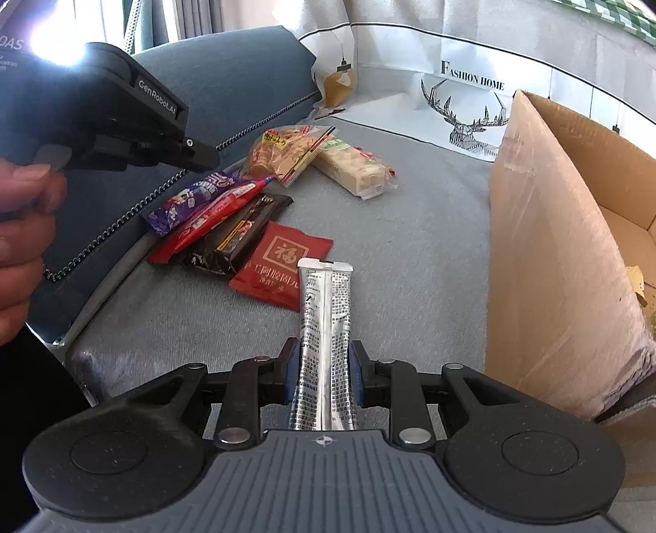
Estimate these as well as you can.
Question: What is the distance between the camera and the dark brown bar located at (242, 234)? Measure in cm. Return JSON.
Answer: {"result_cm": 24.3}

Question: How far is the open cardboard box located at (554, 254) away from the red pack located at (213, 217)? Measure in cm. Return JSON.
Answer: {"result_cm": 23.9}

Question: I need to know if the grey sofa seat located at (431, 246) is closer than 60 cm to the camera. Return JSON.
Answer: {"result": true}

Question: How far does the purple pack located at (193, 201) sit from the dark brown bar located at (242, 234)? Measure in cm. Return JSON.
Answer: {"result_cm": 7.6}

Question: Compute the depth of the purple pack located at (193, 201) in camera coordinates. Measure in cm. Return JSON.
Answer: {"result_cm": 27.1}

